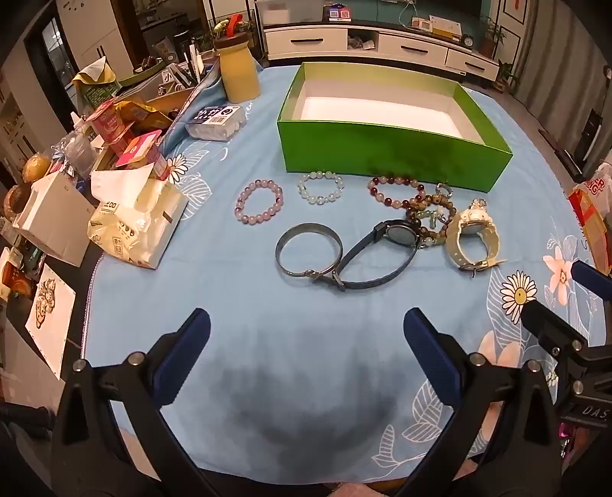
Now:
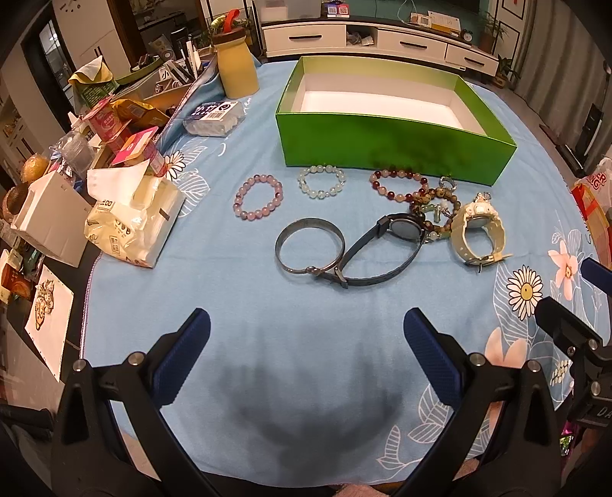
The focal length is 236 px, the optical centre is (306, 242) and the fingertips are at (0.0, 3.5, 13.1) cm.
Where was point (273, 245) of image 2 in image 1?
[273, 249]
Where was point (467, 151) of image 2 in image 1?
[463, 158]
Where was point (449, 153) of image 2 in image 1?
[445, 161]
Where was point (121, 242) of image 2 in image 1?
[124, 244]
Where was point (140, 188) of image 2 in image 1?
[144, 191]
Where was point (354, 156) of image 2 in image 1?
[352, 163]
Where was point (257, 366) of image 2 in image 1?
[256, 368]
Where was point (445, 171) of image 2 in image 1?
[441, 178]
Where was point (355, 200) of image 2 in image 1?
[353, 206]
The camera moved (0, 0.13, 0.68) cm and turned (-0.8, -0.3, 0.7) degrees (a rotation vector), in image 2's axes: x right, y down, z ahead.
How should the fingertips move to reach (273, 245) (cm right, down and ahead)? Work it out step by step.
In image 1: (273, 249)
Lens distortion: small
Corrected for the turn = (273, 249) rotated by (0.8, 0.3, -0.7) degrees = (274, 246)
Shift in x = 274 - 273 = 1 px, too small to triangulate
Estimated depth ≈ 21.5 cm
Right of the camera = (x - centre x) · depth / focal length = (273 - 306) · 21.5 / 236 = -3.0 cm
Down from the camera = (y - centre y) · depth / focal length = (245 - 242) · 21.5 / 236 = 0.3 cm
From the fingertips = (right, down, depth) - fingertips = (-3.0, 0.3, 21.5) - (0.0, 3.5, 13.1) = (-3.0, -3.2, 8.4) cm
Would closing now pinch that exact spot? no
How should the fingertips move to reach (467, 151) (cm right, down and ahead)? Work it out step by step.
In image 1: (463, 158)
Lens distortion: too large to triangulate
Estimated depth ≈ 19.8 cm
Right of the camera ≈ 17.6 cm
Down from the camera ≈ -10.0 cm
From the fingertips = (right, down, depth) - fingertips = (17.6, -10.0, 19.8) - (0.0, 3.5, 13.1) = (17.6, -13.5, 6.7) cm
Would closing now pinch that exact spot? no
